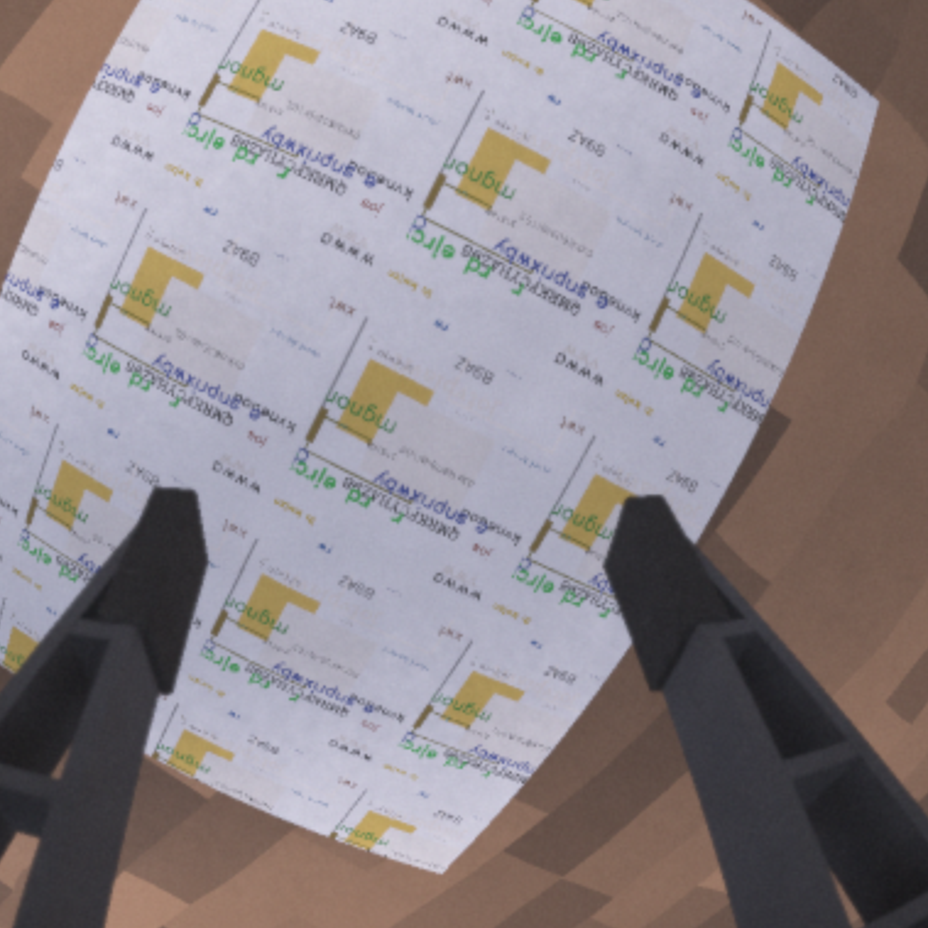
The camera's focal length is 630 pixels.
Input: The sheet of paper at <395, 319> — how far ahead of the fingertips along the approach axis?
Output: For the fingertips to be even with the sheet of paper at <395, 319>, the arm must advance 7.1 centimeters.
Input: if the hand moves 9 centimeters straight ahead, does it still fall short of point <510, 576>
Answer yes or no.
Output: no
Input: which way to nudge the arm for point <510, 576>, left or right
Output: To center on point <510, 576>, the arm must translate right.
